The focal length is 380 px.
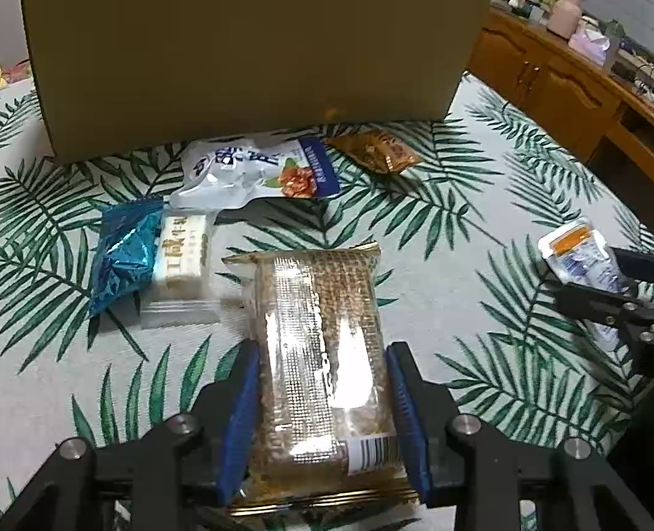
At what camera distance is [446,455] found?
73 millimetres

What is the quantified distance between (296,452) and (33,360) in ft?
0.387

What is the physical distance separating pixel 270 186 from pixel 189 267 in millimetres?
62

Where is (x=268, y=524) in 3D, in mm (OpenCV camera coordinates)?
(-20, 88, 105)

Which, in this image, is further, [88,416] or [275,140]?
[275,140]

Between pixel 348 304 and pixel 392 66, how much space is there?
0.193 m

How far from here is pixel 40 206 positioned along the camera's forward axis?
172mm

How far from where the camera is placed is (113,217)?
0.546 feet

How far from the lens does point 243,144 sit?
22.0cm

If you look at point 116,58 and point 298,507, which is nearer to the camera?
point 298,507

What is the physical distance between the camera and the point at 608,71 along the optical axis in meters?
0.993

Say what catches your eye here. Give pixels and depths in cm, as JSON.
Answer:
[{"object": "shiny blue foil packet", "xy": [127, 252], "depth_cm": 14.5}, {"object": "small crumpled gold packet", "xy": [377, 152], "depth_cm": 22.6}, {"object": "plain cardboard box", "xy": [250, 43], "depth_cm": 18.9}, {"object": "glossy white bag", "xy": [257, 169], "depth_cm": 19.2}, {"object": "white bar", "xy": [183, 258], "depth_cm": 15.2}, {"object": "long cracker pack", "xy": [318, 363], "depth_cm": 11.6}]

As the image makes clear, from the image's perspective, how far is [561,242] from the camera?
0.203 meters

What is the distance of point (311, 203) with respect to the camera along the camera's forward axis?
0.686 ft

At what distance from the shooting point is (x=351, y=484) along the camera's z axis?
4.07 inches

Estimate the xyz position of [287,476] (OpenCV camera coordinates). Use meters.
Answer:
(-0.011, 0.062, 0.099)

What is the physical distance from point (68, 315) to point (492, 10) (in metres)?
1.762

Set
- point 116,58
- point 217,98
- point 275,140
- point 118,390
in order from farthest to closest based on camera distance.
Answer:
1. point 275,140
2. point 217,98
3. point 116,58
4. point 118,390
